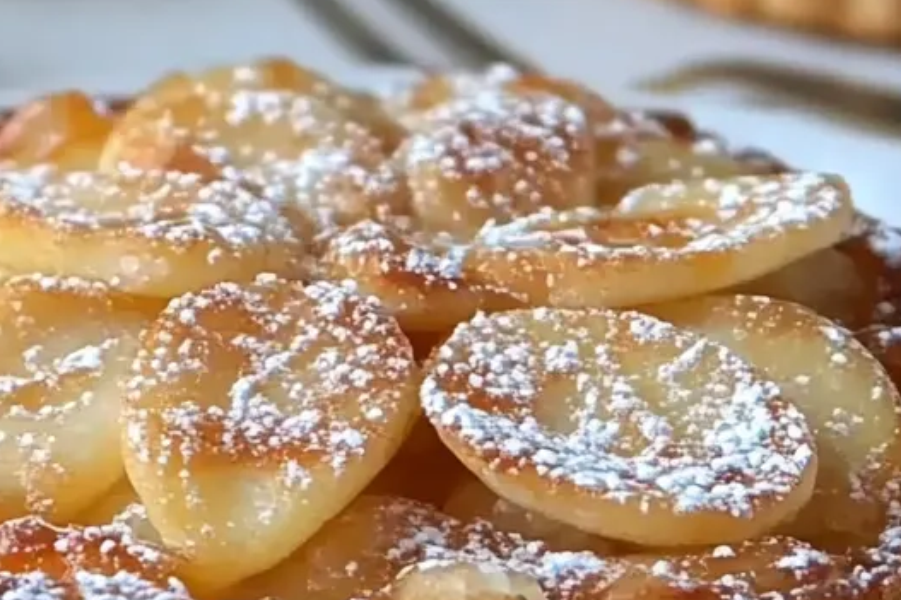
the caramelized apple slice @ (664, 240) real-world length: 3.4 centimeters.
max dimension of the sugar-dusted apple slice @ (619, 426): 3.3 centimeters.
